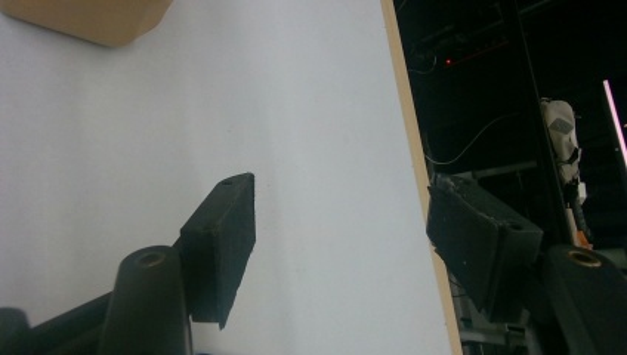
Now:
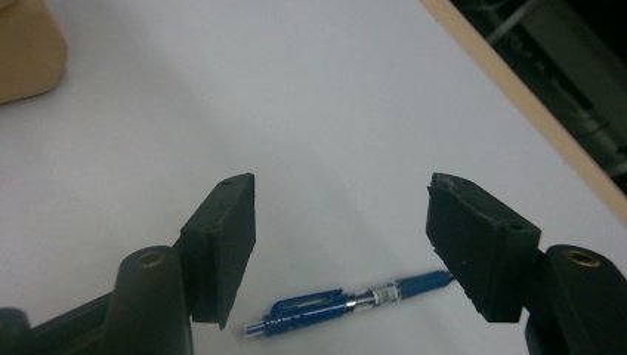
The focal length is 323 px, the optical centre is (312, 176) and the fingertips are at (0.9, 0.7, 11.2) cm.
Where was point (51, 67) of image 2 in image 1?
[134, 32]
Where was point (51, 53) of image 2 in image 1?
[145, 19]
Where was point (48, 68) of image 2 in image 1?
[131, 32]
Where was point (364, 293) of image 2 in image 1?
out of view
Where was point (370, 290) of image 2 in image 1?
out of view
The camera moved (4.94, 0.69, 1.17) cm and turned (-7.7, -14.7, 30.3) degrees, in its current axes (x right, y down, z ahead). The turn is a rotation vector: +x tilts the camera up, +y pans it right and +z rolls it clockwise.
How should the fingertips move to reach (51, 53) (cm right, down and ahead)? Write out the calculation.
Same point in image 1: (145, 19)
Lens distortion: small
With the camera's turn undone = (145, 19) rotated by (7.7, 14.7, -30.3) degrees = (169, 68)
Disparity in x = 169 - 51 = 118 px
Pixels from centre = 169 - 312 = -143 px
Depth = (focal length * move right - pixels from centre * move ahead) / disparity = (323 * 4.94 - (-143) * 1.17) / 118 = (1595.62 - (-167.31)) / 118 = 1762.93 / 118 = 14.9 cm
Right of the camera: about -12.2 cm
Down from the camera: about -5.8 cm
From the fingertips = (right, down, depth) - fingertips = (-12.2, -5.8, 14.9) - (0.9, 0.7, 11.2) = (-13.1, -6.5, 3.7) cm
Would the fingertips close on that exact spot? no
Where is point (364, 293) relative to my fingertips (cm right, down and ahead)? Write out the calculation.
Same point in image 1: out of view, so can't triangulate
Depth by eye: about 18.5 cm
Right of the camera = (x - centre x) * depth / focal length = (364 - 312) * 18.5 / 323 = 3.0 cm
Down from the camera = (y - centre y) * depth / focal length = (293 - 176) * 18.5 / 323 = 6.7 cm
From the fingertips = (right, down, depth) - fingertips = (3.0, 6.7, 18.5) - (0.9, 0.7, 11.2) = (2.1, 6.0, 7.3) cm
Would the fingertips close on that exact spot? no
